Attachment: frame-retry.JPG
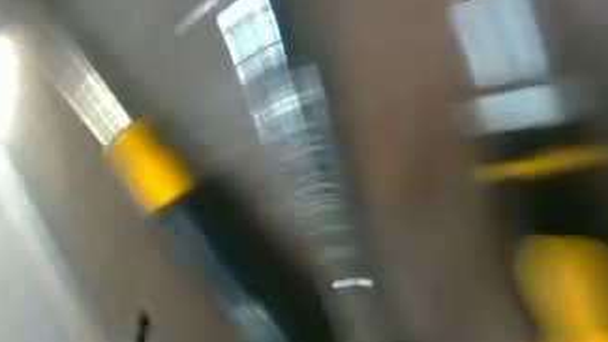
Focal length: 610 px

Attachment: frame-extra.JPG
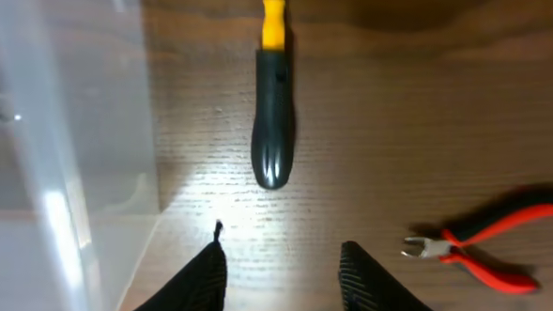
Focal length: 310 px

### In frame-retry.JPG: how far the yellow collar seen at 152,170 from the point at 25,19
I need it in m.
0.059

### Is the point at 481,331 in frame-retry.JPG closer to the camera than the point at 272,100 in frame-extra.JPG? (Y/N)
N.

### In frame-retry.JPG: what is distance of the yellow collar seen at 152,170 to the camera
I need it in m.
0.179

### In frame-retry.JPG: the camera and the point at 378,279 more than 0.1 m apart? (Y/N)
Y.

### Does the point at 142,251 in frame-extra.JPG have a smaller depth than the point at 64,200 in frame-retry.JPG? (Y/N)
N.

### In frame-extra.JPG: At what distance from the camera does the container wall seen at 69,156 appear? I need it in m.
0.186

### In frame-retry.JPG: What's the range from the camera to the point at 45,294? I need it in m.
0.189

